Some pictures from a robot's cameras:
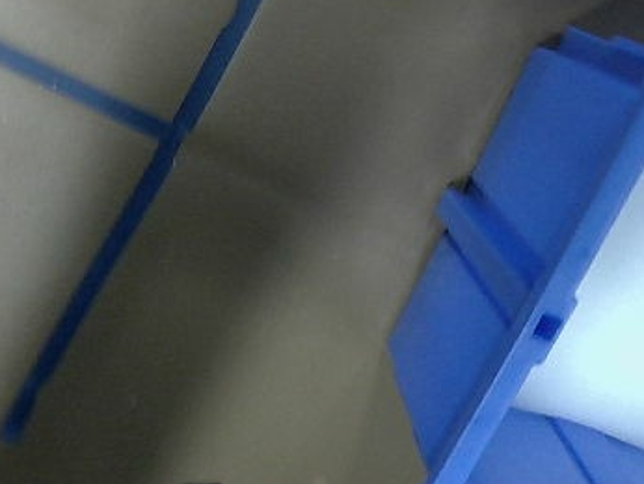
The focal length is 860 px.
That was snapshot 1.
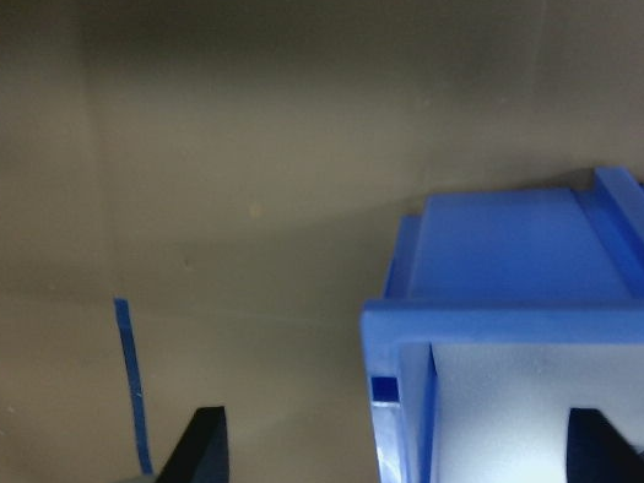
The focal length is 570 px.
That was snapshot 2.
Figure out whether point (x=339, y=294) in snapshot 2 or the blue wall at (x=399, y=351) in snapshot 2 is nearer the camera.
the blue wall at (x=399, y=351) in snapshot 2
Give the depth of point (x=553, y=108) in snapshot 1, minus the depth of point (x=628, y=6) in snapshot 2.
11.2 centimetres
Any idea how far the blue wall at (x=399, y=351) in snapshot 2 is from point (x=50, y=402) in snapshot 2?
approx. 31.8 centimetres
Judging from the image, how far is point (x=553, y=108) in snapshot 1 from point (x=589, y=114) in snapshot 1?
approx. 3.1 centimetres
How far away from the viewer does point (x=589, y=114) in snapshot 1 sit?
approx. 31.0 centimetres
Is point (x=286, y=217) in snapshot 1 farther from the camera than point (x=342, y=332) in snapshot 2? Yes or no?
yes
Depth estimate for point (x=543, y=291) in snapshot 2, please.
approx. 17.5 centimetres
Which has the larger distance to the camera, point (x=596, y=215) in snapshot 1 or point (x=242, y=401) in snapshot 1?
point (x=242, y=401) in snapshot 1
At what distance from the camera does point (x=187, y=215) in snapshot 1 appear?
approx. 41.1 centimetres
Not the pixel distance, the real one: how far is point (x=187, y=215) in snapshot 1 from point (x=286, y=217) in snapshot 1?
approx. 4.6 centimetres
